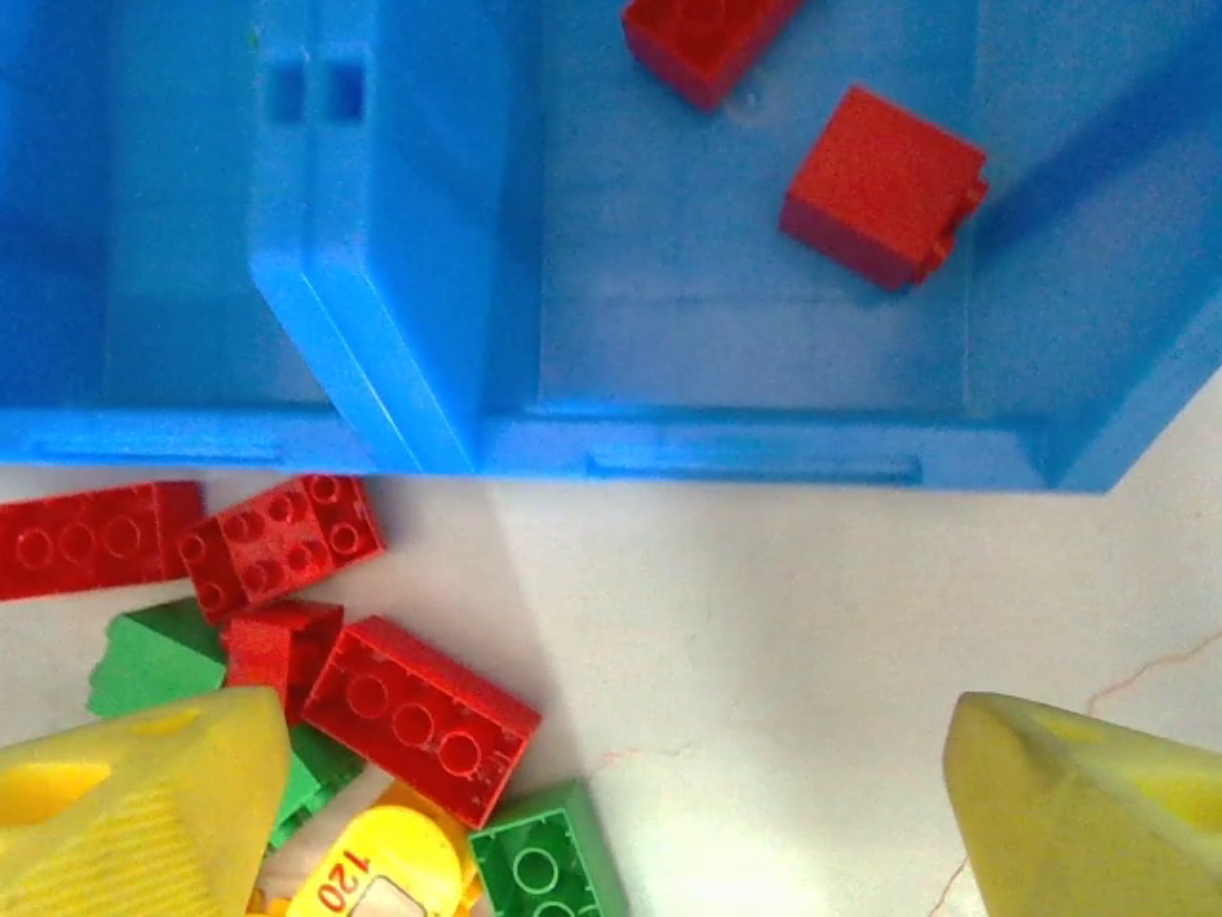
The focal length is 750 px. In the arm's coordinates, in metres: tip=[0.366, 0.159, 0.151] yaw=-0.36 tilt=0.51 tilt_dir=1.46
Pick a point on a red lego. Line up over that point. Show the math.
Red lego: at (413, 711)
Going straight down, the gripper lands at: (679, 582)
Error right in the picture ~ -0.077 m
Error up in the picture ~ -0.037 m
Picture right, in the arm's axes = (cos(yaw), sin(yaw)) = (cos(-0.36), sin(-0.36)) = (0.936, -0.352)
Picture up, in the arm's axes = (-sin(yaw), cos(yaw)) = (0.352, 0.936)
Move = error right * picture right + error up * picture up = -0.077 * (0.936, -0.352) + (-0.037) * (0.352, 0.936) = (-0.085, -0.008) m
Goal = tip + move = (0.366, 0.159) + (-0.085, -0.008) = (0.281, 0.151) m
Distance to move = sqrt((-0.085)**2 + (-0.008)**2) = 0.085 m
Already lined up (within 0.02 m)? 0.085 >= 0.02, so no
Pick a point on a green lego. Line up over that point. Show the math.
Green lego: at (163, 658)
Going straight down, the gripper lands at: (679, 582)
Error right in the picture ~ -0.151 m
Error up in the picture ~ -0.023 m
Picture right, in the arm's axes = (cos(yaw), sin(yaw)) = (cos(-0.36), sin(-0.36)) = (0.936, -0.352)
Picture up, in the arm's axes = (-sin(yaw), cos(yaw)) = (0.352, 0.936)
Move = error right * picture right + error up * picture up = -0.151 * (0.936, -0.352) + (-0.023) * (0.352, 0.936) = (-0.149, 0.032) m
Goal = tip + move = (0.366, 0.159) + (-0.149, 0.032) = (0.217, 0.191) m
Distance to move = sqrt((-0.149)**2 + 0.032**2) = 0.152 m
Already lined up (within 0.02 m)? 0.152 >= 0.02, so no
